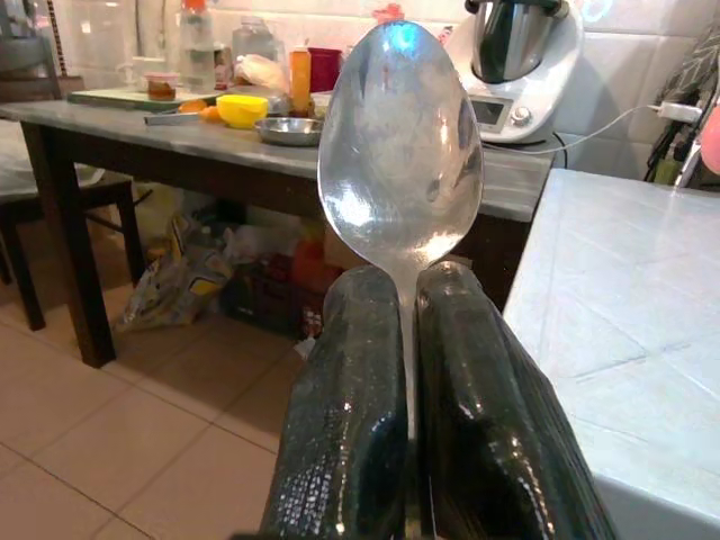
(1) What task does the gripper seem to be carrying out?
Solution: It seems to be picking up or moving a piece of metal cutlery in a kitchen.
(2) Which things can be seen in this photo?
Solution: In view are a metal spoon, black gripper fingers, a table with a yellow bowl and a metal dish, a white kitchen appliance, a white countertop, a chair, bags under the table and a tiled floor.
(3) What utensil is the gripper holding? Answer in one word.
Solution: Spoon
(4) From the camera, how far is the spoon near (398, 159)? Use cm. Leave out the unit.
Solution: 11.5
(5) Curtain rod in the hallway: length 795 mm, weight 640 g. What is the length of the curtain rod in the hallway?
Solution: The curtain rod in the hallway is 795 mm long.
